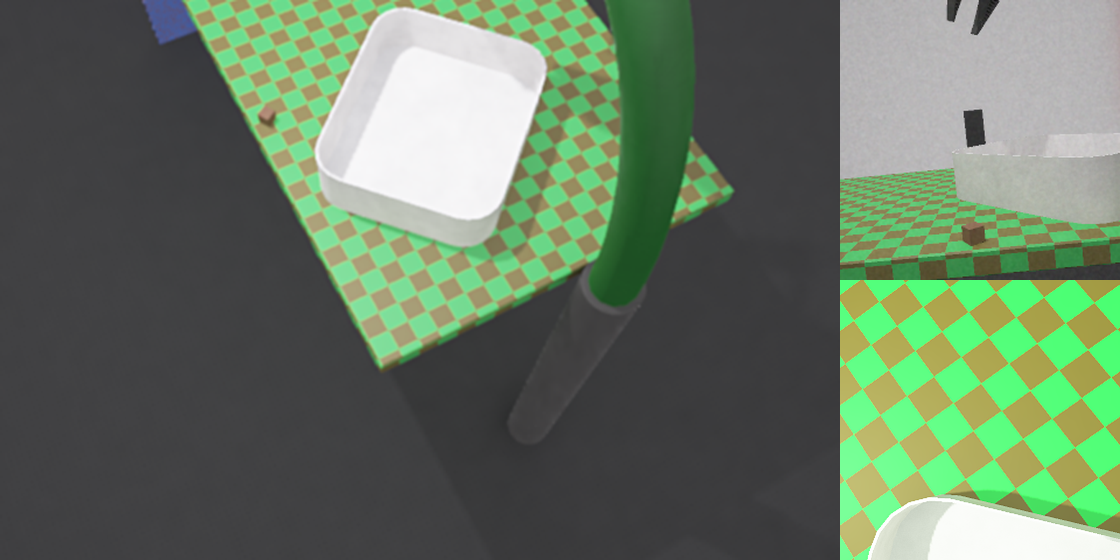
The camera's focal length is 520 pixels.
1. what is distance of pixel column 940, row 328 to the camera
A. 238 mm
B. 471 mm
B
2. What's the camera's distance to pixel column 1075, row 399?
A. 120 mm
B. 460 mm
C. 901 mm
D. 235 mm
B
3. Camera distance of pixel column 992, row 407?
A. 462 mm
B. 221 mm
A
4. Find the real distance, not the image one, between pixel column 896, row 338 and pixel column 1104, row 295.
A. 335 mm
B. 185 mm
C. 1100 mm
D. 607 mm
B
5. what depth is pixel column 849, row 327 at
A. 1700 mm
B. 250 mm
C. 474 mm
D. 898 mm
C
